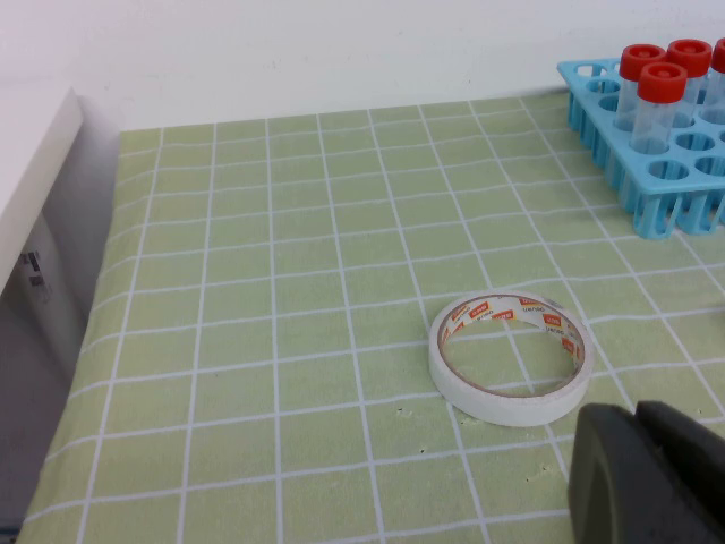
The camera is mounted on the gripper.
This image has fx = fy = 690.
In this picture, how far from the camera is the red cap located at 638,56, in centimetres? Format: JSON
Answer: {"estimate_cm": 52.9}
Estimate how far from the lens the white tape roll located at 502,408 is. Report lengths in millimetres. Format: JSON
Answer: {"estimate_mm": 388}
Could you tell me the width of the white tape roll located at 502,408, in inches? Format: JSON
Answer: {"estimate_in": 3.8}
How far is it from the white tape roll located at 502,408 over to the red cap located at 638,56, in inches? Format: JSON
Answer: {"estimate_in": 12.2}
